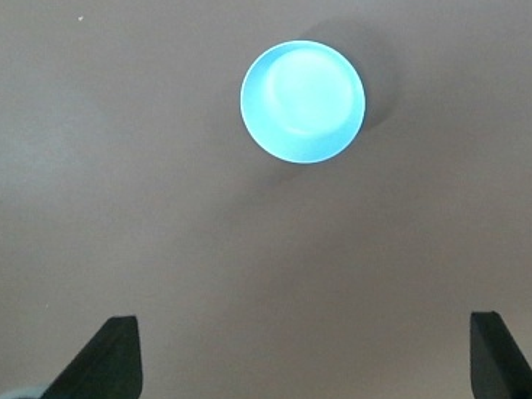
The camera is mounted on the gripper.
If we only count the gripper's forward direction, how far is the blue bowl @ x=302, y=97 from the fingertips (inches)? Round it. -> 17 in
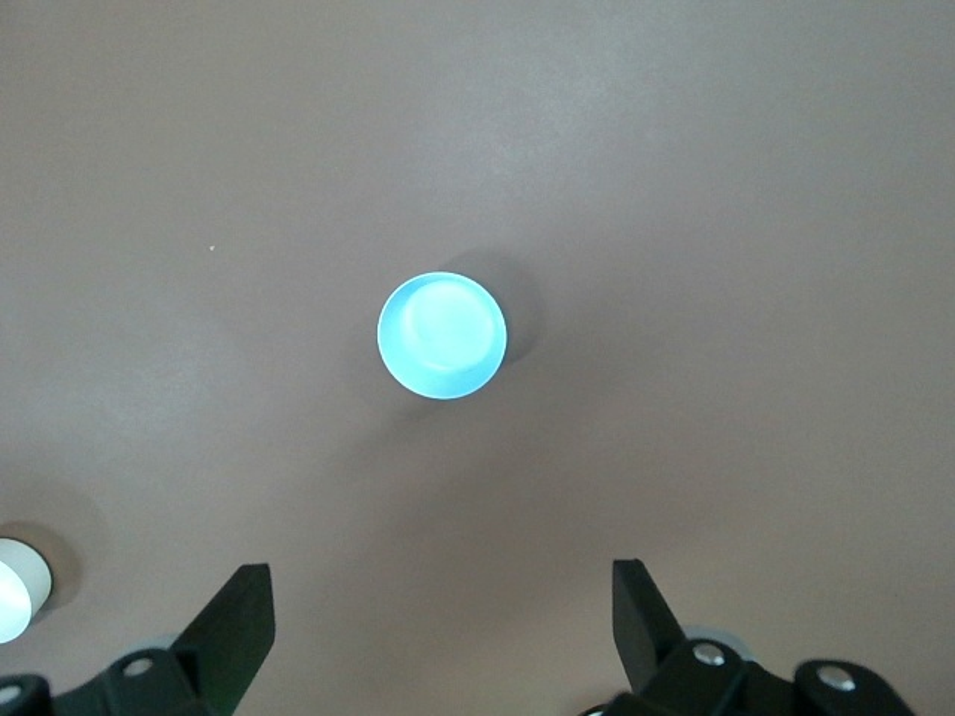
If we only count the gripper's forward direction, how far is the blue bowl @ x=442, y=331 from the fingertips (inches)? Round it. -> 16 in
